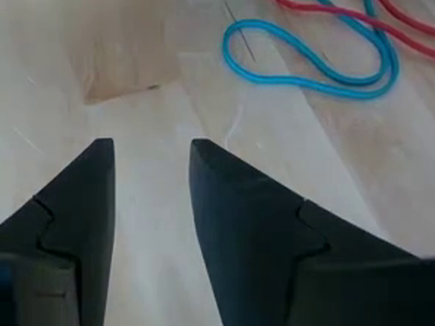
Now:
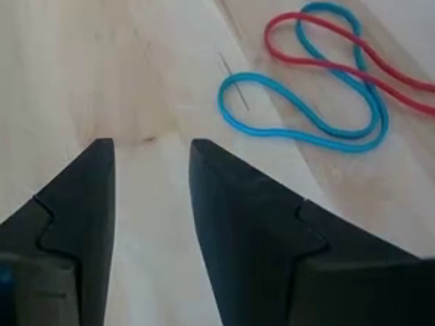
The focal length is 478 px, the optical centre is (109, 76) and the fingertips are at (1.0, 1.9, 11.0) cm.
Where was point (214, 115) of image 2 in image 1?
[218, 62]
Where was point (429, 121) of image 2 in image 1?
out of view
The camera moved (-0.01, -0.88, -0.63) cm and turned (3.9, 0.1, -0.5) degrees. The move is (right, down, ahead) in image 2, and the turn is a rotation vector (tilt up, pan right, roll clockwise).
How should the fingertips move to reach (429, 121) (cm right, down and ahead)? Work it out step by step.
Match in image 1: out of view, so can't triangulate
Depth by eye ≈ 20.8 cm
Right of the camera ≈ 14.1 cm
Down from the camera ≈ 2.0 cm
From the fingertips = (right, down, depth) − fingertips = (14.1, 2.0, 20.8) − (1.0, 1.9, 11.0) = (13.1, 0.1, 9.8) cm
Would the fingertips close on that exact spot? no
